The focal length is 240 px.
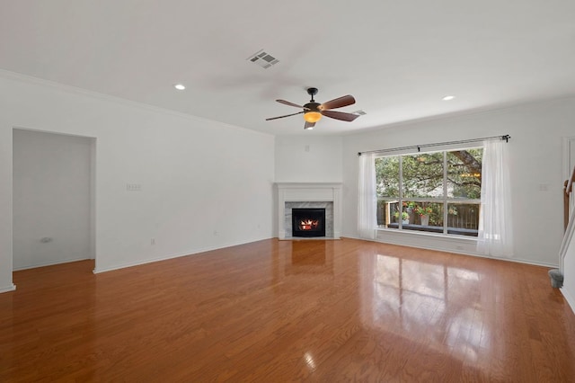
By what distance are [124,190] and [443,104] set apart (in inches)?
225

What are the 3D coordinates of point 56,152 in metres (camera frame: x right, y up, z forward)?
(-4.09, 0.69, 4.24)

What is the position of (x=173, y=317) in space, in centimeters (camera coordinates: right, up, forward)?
(-118, -131, 249)

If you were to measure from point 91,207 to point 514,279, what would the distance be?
728cm

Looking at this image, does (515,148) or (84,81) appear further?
(515,148)

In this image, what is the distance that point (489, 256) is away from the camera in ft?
15.2

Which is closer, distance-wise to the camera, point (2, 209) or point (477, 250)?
point (2, 209)

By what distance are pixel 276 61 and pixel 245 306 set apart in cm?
283

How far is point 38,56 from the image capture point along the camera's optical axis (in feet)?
8.87

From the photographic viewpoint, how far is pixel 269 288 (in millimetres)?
3227

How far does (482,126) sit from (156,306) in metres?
6.23

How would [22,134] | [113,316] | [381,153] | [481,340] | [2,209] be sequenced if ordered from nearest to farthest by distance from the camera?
[481,340]
[113,316]
[2,209]
[22,134]
[381,153]

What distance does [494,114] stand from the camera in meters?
4.57

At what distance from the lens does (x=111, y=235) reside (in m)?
3.93

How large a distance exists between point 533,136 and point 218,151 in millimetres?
5991

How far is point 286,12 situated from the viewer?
6.61 ft

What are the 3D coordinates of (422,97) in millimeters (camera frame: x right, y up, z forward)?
(2196, 1525, 3896)

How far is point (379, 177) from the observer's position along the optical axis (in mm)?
6320

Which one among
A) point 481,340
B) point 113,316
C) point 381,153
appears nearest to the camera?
point 481,340

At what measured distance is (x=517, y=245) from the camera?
4367 millimetres

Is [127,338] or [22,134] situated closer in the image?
[127,338]

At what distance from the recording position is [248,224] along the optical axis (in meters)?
5.99

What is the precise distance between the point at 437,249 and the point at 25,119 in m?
7.44
